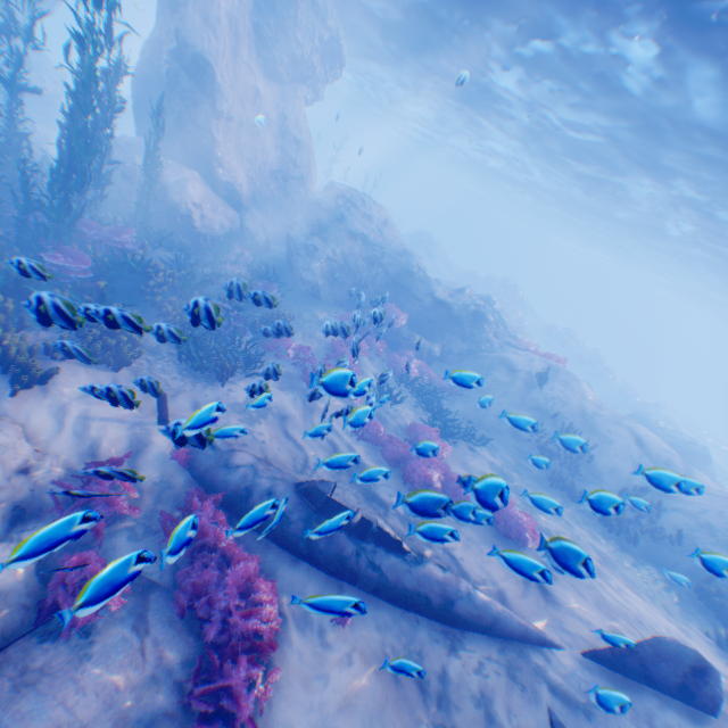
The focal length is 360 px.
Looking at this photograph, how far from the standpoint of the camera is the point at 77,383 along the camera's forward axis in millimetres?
7727

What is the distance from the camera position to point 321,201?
1866cm

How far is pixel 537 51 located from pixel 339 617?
18.1 m

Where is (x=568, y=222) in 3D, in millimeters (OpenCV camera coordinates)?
(24173, -16766, 43094)

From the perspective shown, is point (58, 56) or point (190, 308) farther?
point (58, 56)

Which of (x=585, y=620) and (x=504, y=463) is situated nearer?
(x=585, y=620)

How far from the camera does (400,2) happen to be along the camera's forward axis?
48.7 feet

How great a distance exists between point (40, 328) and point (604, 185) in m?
29.3

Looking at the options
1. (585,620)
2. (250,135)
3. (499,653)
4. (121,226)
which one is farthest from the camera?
(250,135)

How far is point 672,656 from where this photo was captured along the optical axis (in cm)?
566

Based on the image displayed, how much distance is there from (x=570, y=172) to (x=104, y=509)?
29.9 m

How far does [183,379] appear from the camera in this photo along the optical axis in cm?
995

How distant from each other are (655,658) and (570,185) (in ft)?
99.8

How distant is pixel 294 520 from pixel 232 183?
15.5m

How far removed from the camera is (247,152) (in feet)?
57.5

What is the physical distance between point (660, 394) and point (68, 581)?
69.0 meters

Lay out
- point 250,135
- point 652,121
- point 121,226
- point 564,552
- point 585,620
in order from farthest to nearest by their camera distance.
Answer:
point 250,135 > point 652,121 > point 121,226 > point 585,620 > point 564,552

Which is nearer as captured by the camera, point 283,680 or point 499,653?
point 283,680

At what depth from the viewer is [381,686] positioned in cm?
529

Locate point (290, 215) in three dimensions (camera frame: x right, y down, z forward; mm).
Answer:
(-4113, -8322, 20406)

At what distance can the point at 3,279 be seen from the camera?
776cm

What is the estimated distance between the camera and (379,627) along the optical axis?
6086 mm

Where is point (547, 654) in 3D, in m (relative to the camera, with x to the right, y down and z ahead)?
(3.04, 4.81, 6.03)
